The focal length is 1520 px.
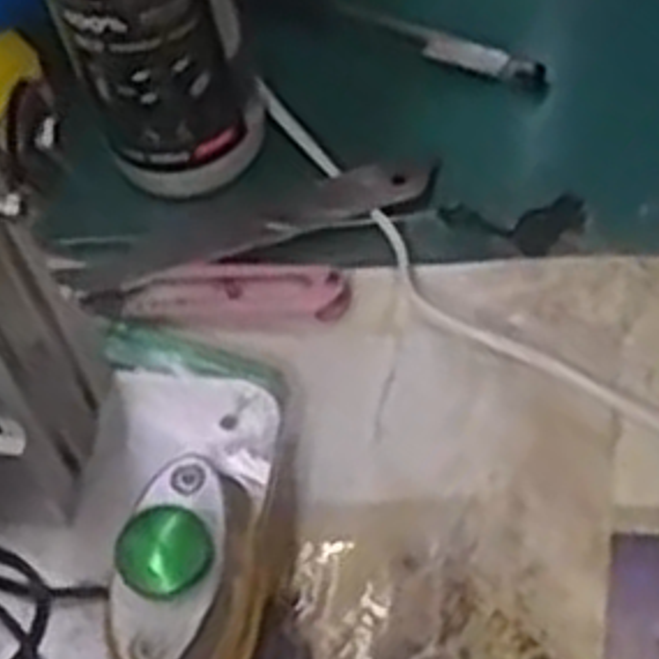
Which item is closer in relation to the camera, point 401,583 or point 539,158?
point 401,583

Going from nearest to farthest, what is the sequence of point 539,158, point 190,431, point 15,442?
point 15,442 < point 190,431 < point 539,158

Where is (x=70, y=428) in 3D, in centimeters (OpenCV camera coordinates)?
(-7.0, 2.7, 41.2)

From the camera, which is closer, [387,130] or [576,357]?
[576,357]

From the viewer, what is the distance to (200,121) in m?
0.462

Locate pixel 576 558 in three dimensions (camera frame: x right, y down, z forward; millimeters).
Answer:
(65, 60, 402)

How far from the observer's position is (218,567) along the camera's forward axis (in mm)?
380

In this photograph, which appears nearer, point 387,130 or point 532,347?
point 532,347

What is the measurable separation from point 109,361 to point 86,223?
0.203ft

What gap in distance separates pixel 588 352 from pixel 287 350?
0.294 feet

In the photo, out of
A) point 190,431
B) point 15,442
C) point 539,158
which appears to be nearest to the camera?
point 15,442

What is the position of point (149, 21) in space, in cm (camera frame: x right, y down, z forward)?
(-5.1, -8.7, 42.7)

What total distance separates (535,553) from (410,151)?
145 millimetres

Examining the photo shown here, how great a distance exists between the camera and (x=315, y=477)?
0.435 m

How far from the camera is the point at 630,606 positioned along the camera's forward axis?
0.395 meters

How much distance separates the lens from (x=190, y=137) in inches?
18.31

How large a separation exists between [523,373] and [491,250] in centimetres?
4.3

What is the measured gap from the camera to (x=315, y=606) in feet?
1.350

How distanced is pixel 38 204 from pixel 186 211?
0.169ft

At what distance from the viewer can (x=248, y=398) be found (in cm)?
42.8

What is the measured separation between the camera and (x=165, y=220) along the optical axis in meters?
0.490

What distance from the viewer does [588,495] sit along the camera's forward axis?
412 mm

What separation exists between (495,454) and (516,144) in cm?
11.1
